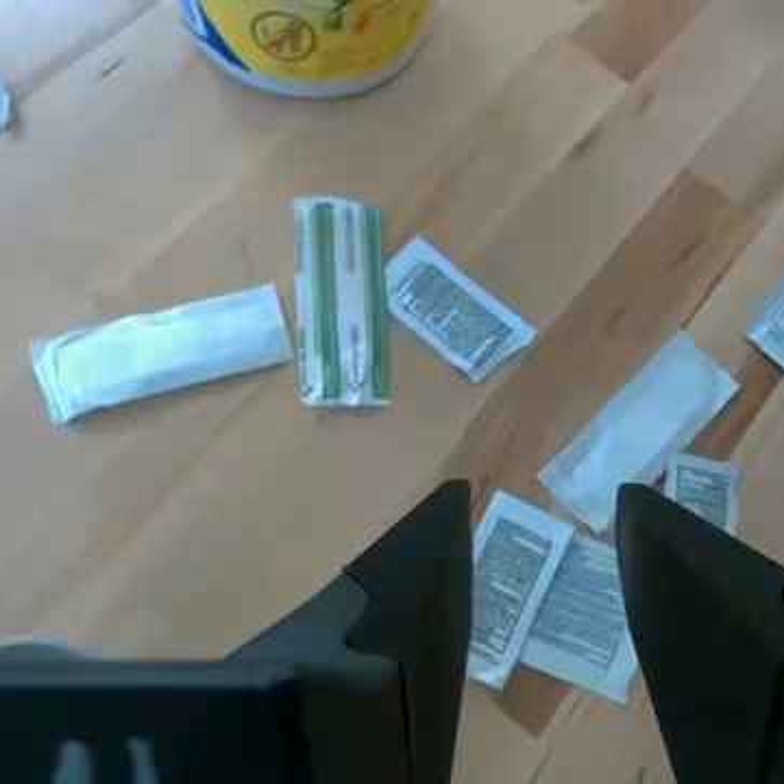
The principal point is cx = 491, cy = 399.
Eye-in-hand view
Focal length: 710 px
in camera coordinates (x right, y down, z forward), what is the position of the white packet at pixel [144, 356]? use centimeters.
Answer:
(-12.9, -1.6, 26.1)
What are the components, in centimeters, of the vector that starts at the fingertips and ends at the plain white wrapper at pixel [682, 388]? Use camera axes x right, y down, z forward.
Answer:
(6.8, -2.3, 17.9)
